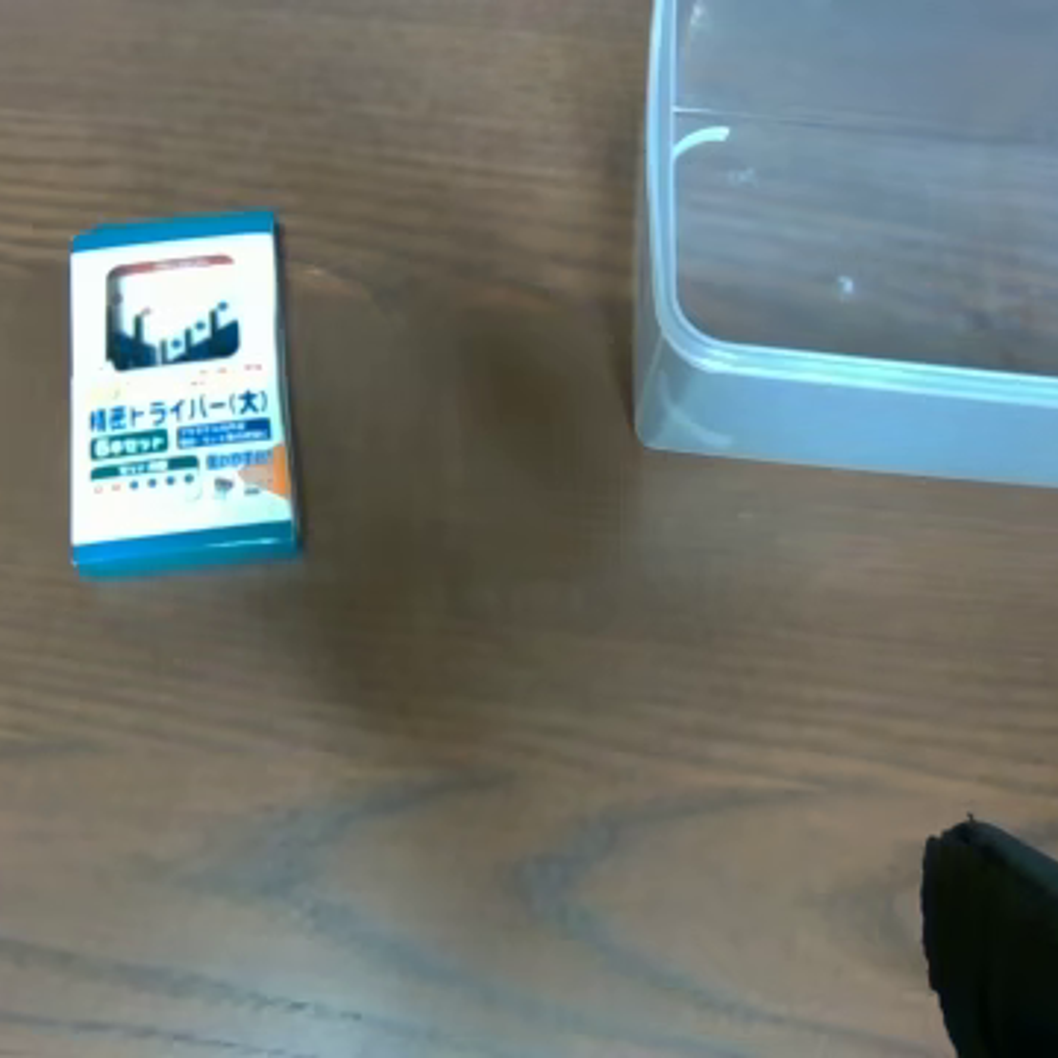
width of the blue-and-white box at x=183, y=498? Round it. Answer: I'd say 0.08 m.
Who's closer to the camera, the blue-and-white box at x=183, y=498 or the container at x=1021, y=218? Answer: The closer one is the blue-and-white box.
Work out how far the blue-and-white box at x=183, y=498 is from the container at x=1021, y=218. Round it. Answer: Approximately 0.36 m.
